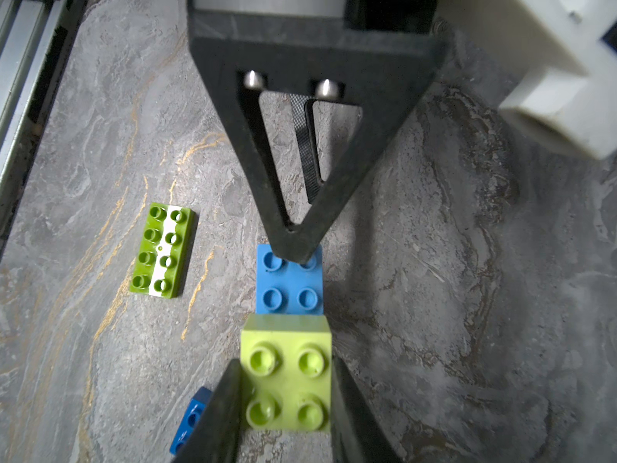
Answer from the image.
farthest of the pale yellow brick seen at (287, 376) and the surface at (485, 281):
The surface at (485, 281)
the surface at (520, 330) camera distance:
21 centimetres
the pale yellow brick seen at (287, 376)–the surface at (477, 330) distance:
18 centimetres
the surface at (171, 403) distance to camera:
18 centimetres
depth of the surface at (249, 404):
9 centimetres
